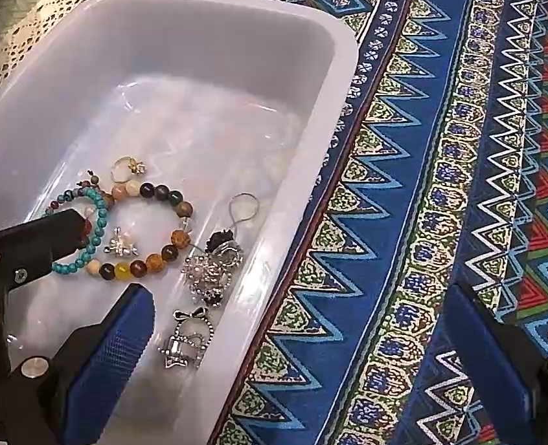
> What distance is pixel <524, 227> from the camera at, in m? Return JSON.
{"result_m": 0.204}
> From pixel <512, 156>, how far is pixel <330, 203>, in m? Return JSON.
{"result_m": 0.126}
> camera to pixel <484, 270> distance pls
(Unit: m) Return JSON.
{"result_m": 0.198}
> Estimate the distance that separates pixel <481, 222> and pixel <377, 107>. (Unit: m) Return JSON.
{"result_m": 0.106}
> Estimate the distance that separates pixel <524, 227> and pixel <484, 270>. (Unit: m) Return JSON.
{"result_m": 0.040}
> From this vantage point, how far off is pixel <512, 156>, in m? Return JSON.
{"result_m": 0.224}
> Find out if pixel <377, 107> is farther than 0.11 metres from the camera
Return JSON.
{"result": true}
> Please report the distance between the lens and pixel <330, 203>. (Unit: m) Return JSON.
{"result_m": 0.234}
